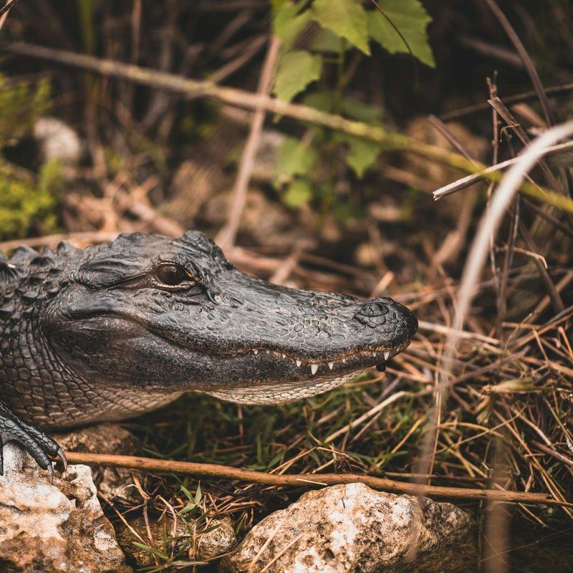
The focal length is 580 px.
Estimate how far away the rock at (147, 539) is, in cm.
223.4
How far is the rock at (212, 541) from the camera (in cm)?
221.3
